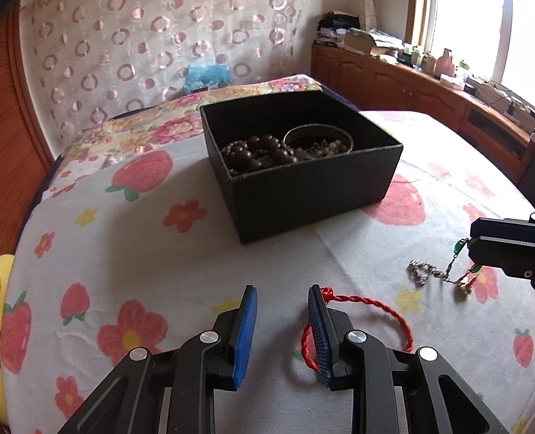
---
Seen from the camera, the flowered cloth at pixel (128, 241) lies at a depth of 16 centimeters.
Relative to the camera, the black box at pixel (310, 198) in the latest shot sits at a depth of 15 centimeters.
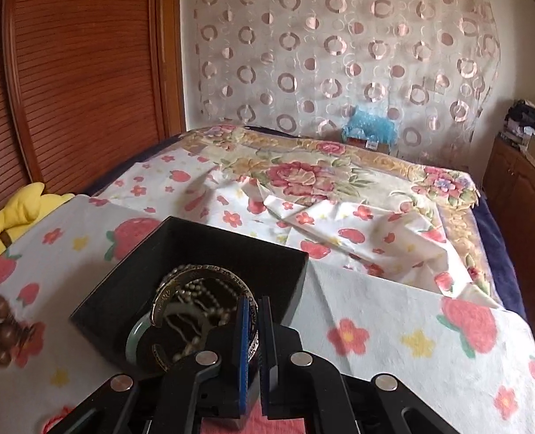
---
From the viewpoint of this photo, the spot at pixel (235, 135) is 130 centimeters away.
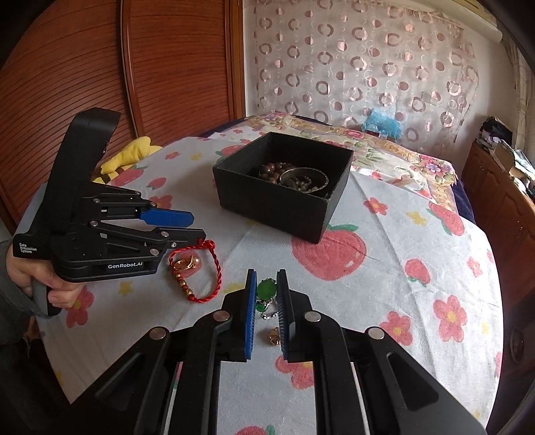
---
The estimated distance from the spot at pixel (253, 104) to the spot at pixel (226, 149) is 208 centimeters.
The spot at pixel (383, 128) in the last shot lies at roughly 150 centimeters from the camera.
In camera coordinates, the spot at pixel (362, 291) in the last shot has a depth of 16 centimeters.
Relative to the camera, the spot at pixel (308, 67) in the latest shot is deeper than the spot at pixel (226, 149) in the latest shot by 115 centimeters.
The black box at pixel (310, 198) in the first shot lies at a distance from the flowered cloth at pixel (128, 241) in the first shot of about 14 centimeters.
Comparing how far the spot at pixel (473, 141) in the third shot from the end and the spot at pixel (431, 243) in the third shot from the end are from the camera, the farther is the spot at pixel (473, 141) in the third shot from the end.
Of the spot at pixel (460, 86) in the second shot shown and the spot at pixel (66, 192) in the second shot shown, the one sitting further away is the spot at pixel (460, 86) in the second shot shown.
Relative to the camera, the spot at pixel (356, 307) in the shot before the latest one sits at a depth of 22 centimeters.
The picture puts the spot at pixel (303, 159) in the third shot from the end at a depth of 18 centimeters.
